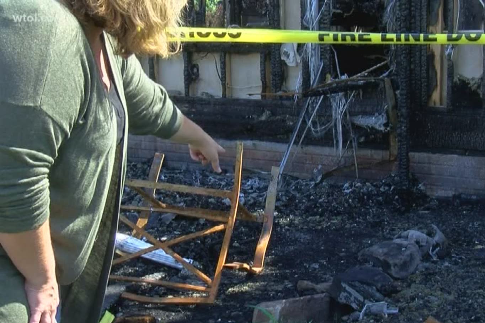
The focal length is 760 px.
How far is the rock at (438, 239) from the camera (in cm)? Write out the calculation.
Edge pixels: (436, 225), (435, 259)
True size ≈ 24.8 cm
Apparent size = √((436 − 435)² + (259 − 225)²) = 34 px
Depth = focal length × true size / apparent size = 760 × 24.8 / 34 = 554.4 cm
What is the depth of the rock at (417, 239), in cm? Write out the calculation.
Edge pixels: (398, 233), (433, 254)
True size ≈ 29.2 cm
Apparent size = √((433 − 398)² + (254 − 233)²) = 41 px
Depth = focal length × true size / apparent size = 760 × 29.2 / 41 = 541.3 cm
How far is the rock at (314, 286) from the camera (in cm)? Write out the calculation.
Edge pixels: (296, 286), (330, 287)
True size ≈ 22.0 cm
Apparent size = √((330 − 296)² + (287 − 286)²) = 34 px
Depth = focal length × true size / apparent size = 760 × 22.0 / 34 = 491.8 cm
